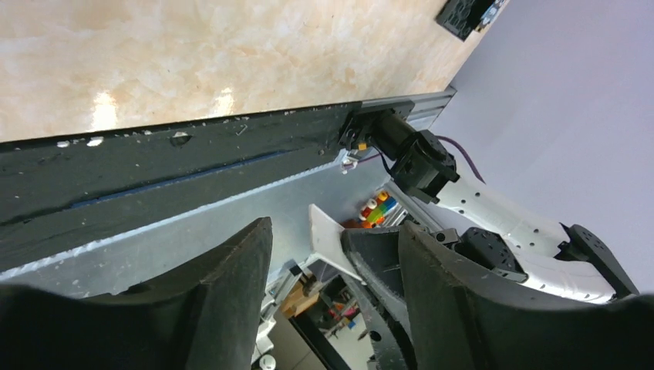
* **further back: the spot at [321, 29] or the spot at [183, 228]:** The spot at [183, 228]
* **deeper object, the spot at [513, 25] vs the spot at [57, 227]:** The spot at [513, 25]
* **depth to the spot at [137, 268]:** 37.0 cm
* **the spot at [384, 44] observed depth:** 40.7 cm
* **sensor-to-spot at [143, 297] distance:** 6.4 cm
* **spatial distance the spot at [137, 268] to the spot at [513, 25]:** 76.3 cm
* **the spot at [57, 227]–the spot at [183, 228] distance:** 13.4 cm
